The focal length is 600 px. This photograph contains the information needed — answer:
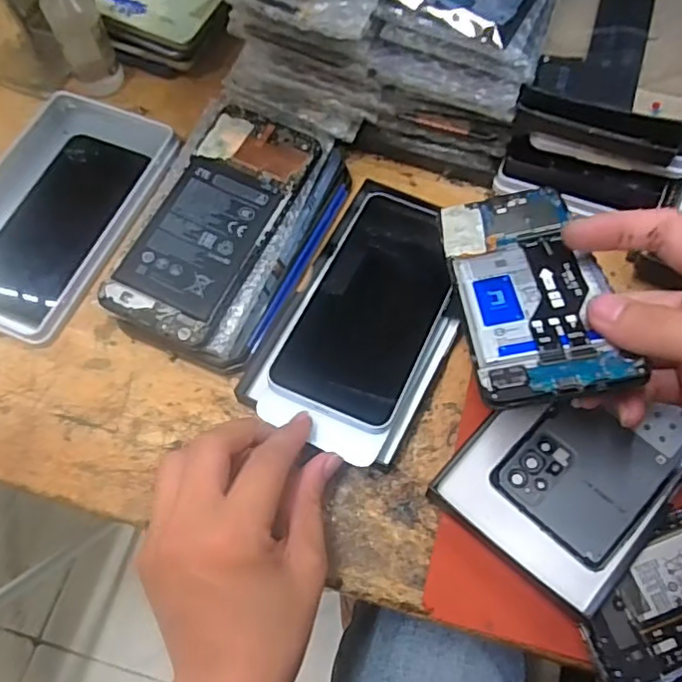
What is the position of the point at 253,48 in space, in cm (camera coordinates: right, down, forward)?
(-5.5, -18.3, 40.5)

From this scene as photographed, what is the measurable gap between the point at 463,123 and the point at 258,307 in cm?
17.9

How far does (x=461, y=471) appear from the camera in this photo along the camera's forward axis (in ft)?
1.077

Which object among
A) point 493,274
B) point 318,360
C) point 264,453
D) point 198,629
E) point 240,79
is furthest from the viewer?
point 318,360

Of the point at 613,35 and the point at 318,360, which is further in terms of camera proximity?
the point at 318,360

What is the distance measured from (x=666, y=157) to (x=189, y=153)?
0.953 ft

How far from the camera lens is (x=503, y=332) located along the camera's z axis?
293 millimetres

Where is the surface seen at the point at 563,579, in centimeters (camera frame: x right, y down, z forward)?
(11.5, 12.4, 29.9)

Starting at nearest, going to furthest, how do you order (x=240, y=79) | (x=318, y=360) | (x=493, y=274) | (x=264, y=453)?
1. (x=264, y=453)
2. (x=493, y=274)
3. (x=240, y=79)
4. (x=318, y=360)

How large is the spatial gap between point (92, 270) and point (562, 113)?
302mm

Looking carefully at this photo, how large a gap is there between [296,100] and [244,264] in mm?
122

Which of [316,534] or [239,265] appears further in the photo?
[239,265]

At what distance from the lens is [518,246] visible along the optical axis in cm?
33.7

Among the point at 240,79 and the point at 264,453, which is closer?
the point at 264,453

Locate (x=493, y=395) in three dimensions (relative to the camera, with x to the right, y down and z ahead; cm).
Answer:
(6.9, 2.5, 26.9)

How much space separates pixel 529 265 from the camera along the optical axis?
0.321 metres

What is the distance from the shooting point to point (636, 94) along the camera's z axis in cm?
37.0

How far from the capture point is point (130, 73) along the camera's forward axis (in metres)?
0.480

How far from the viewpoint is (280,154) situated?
1.324 feet

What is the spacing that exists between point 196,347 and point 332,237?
117mm

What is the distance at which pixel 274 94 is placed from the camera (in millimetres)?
417

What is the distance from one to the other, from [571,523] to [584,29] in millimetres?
297

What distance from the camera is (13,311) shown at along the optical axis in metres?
0.386
